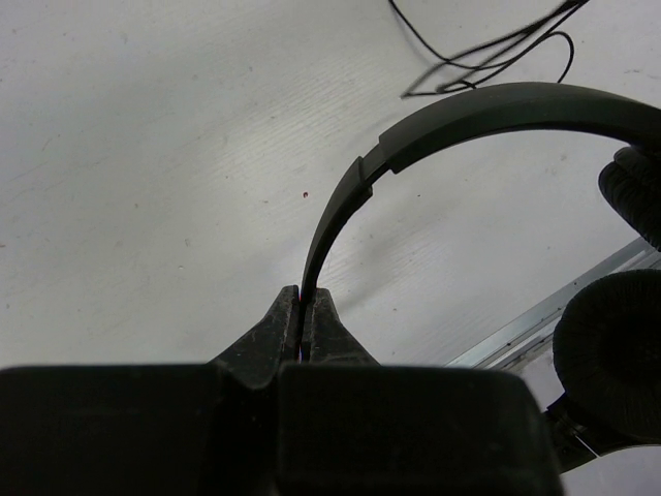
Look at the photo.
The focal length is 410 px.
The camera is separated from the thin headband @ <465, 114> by 0.096 meters.
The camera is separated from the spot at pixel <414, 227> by 0.340 meters.
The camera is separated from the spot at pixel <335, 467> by 0.030 meters.
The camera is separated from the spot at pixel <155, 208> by 0.300 meters.
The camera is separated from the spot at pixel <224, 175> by 0.307 meters.
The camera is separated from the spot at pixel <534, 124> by 0.094 meters.
